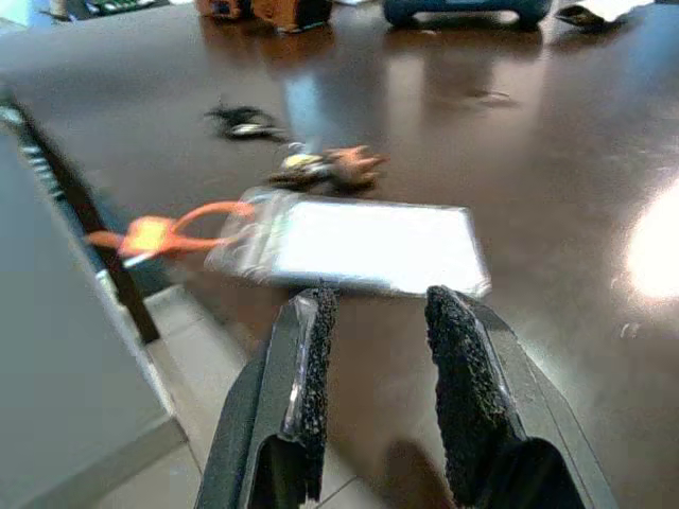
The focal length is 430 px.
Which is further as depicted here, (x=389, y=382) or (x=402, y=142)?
(x=402, y=142)

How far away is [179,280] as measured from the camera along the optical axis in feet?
0.602

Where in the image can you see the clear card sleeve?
(366, 247)

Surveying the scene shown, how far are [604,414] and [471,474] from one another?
0.219 feet

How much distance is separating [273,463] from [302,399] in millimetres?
11

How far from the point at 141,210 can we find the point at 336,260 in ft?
0.378

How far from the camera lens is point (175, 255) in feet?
0.640

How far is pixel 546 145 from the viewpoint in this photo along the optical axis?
0.837 ft

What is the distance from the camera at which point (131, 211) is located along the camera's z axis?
226 mm

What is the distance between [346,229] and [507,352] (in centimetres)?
12.2

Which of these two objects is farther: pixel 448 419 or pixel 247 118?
pixel 247 118

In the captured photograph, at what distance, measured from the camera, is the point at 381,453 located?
11.6 cm

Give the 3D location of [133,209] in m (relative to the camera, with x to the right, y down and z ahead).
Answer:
(-0.110, -0.021, 0.228)

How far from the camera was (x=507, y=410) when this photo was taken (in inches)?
2.76

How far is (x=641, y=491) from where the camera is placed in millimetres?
105

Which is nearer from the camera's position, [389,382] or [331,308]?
[331,308]

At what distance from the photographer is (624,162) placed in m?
0.232

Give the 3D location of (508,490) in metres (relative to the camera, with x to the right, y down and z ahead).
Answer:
(0.028, 0.041, 0.072)
